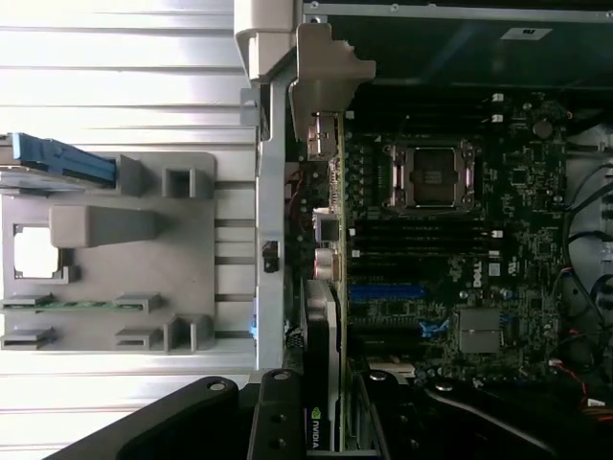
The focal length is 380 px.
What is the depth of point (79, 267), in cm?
38.9
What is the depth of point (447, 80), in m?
0.364
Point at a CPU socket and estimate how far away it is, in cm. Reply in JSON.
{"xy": [433, 172], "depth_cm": 38.1}
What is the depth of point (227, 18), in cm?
39.1
